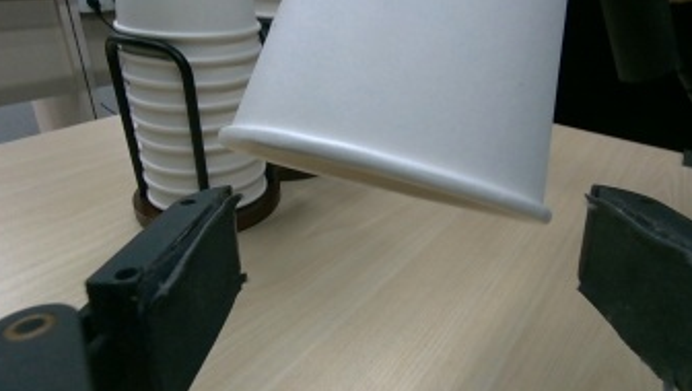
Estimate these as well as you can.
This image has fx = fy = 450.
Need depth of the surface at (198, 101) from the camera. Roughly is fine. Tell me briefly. Somewhere near 0.25 m.
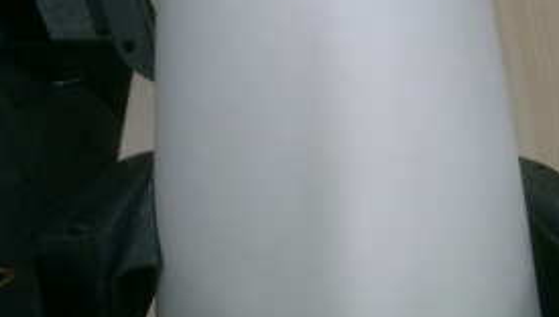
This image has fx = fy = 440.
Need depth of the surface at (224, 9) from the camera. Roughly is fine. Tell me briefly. Somewhere near 0.07 m.
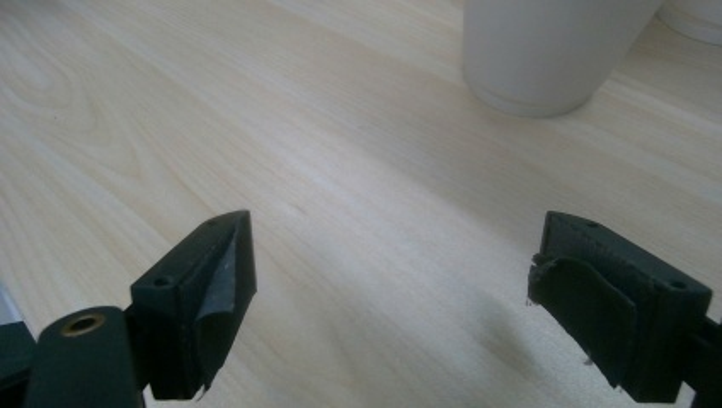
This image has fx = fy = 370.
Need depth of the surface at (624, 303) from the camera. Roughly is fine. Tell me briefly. Somewhere near 0.07 m.
